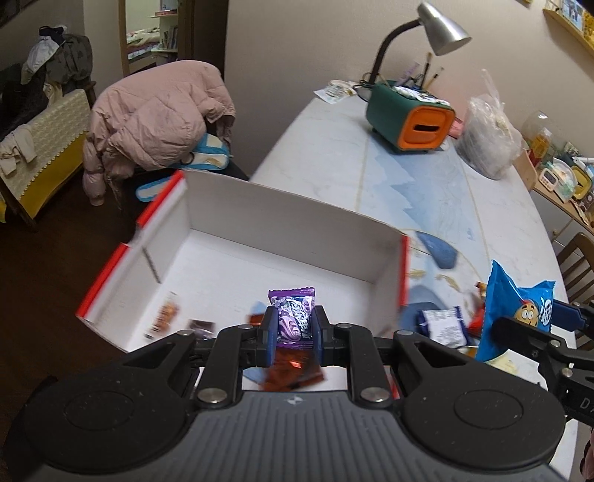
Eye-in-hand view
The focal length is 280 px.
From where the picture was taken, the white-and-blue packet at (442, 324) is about 32.8 centimetres away.
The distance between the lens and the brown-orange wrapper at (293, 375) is 23.4 centimetres.
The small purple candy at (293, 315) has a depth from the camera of 15.0 centimetres.
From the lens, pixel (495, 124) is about 55.3 centimetres away.
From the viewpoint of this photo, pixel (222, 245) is 37.3 centimetres away.
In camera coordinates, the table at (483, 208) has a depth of 54.3 centimetres.
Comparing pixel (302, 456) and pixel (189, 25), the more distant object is pixel (189, 25).
